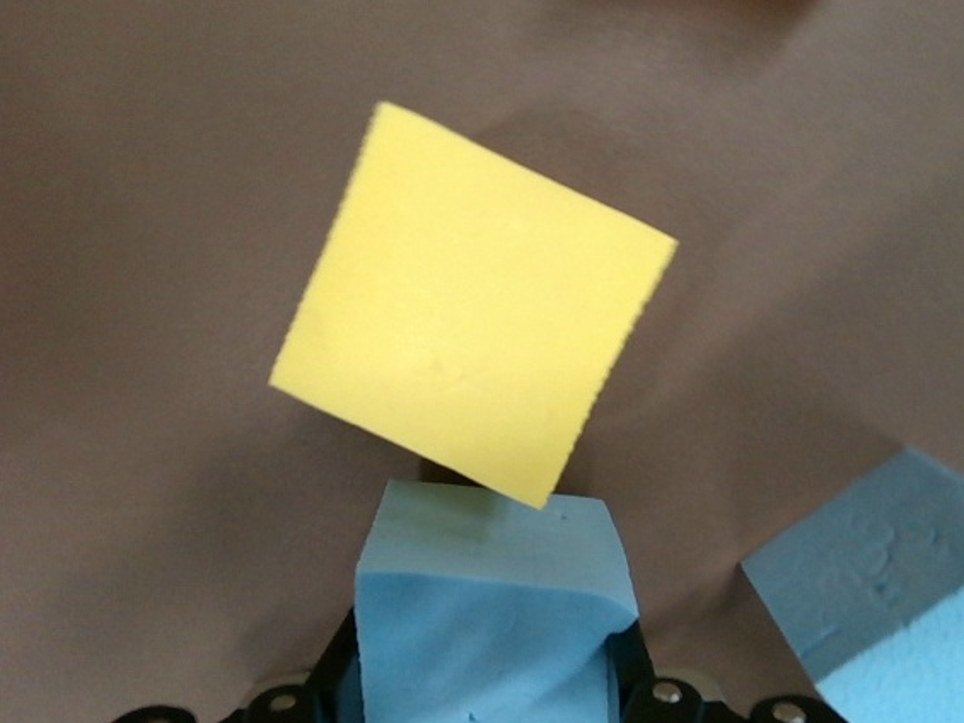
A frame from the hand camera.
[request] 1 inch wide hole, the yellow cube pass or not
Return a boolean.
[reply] false
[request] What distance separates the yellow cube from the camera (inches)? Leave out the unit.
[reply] 5.0
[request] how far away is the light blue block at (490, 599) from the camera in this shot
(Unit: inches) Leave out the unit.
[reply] 4.9
